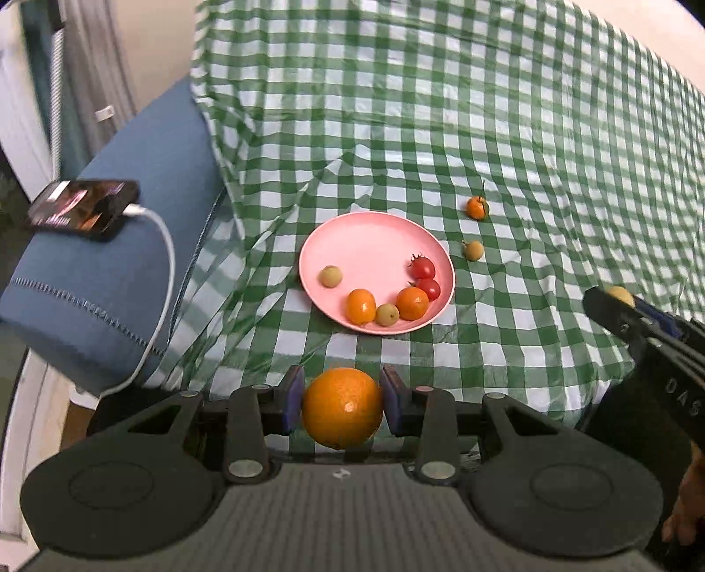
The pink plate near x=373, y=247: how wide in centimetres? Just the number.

19.5

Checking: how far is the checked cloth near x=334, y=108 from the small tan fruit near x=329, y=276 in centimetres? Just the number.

38.1

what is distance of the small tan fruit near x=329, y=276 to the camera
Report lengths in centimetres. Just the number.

39.3

